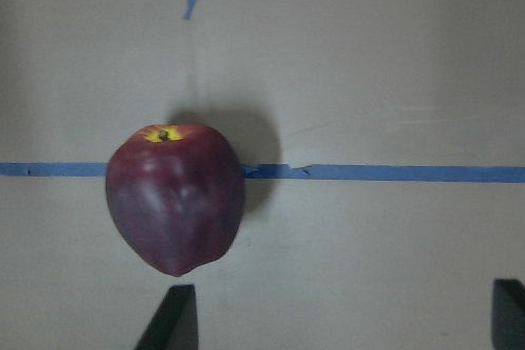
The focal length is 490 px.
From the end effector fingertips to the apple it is 13.4 centimetres.
